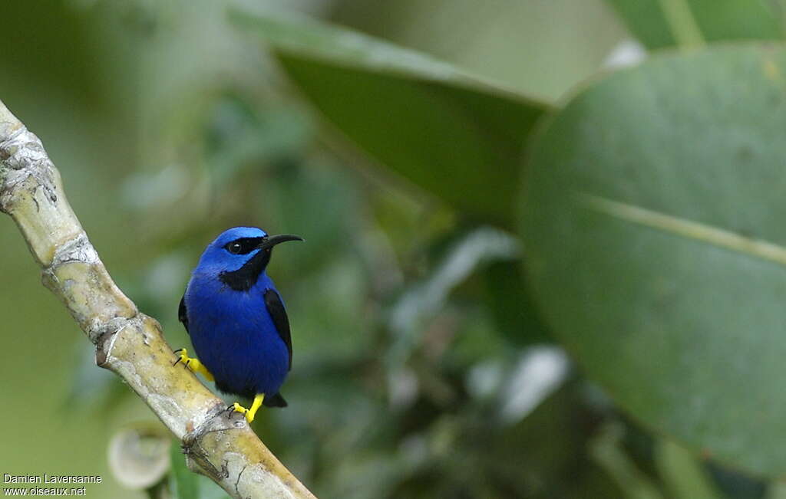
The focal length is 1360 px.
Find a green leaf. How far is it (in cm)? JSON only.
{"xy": [410, 111], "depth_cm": 63.2}
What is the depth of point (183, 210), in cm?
83.7
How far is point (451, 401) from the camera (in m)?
0.737
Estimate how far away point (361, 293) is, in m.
0.796
